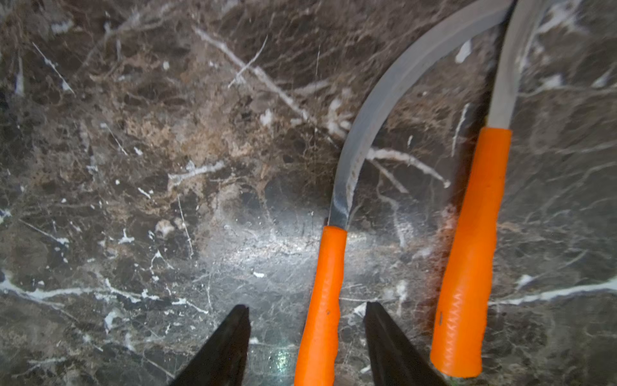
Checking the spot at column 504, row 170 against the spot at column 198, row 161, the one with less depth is the spot at column 504, row 170.
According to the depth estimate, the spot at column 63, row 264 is 17.9 centimetres from the camera.
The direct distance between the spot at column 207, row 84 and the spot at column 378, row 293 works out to 17.3 centimetres.
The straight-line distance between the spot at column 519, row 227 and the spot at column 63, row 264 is 34.0 centimetres.
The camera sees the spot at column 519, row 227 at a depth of 13.4 centimetres.
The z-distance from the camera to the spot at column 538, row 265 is 13.8 centimetres.
